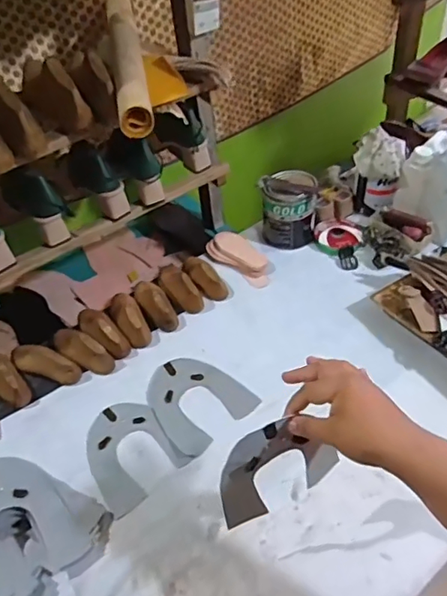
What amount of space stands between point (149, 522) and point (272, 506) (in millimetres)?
173

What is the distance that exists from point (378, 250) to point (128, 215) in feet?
1.67

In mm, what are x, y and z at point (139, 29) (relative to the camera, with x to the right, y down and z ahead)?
(-195, -630, 1229)

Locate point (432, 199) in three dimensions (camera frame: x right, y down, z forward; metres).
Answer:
(0.423, -0.200, 1.030)

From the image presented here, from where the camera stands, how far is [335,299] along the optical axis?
3.237 feet

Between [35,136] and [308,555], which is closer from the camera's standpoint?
[308,555]

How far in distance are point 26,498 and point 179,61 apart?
0.75m

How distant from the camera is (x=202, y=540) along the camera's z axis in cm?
69.7

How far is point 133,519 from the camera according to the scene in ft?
2.40

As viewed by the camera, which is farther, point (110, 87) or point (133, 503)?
point (110, 87)

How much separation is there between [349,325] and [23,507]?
596 millimetres

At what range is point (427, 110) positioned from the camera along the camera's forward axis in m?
1.95

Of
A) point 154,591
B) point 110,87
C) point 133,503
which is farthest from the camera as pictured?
point 110,87

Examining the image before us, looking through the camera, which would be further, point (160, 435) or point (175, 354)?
point (175, 354)

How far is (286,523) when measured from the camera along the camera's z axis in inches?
27.39

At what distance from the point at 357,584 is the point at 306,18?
4.845ft

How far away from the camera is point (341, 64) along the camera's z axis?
169.4cm

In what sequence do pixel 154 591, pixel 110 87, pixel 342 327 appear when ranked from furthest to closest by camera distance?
pixel 342 327 → pixel 110 87 → pixel 154 591

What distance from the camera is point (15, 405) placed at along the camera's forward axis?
876 millimetres

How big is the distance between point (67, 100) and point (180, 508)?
65.9 cm

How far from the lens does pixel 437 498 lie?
1.483ft

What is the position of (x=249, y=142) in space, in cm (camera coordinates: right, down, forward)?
(9.2, -54.5, 181.2)

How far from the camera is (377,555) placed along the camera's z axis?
659 mm
